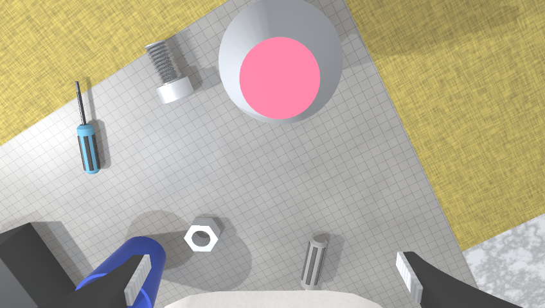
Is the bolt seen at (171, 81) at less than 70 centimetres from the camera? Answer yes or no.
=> yes
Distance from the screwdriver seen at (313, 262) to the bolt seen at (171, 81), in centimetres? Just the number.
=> 23.6
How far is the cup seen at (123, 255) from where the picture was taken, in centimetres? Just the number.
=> 35.5
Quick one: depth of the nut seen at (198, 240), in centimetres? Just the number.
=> 39.0
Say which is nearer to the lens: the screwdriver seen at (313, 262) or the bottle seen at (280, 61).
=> bottle
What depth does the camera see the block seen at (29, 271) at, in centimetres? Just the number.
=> 37.5
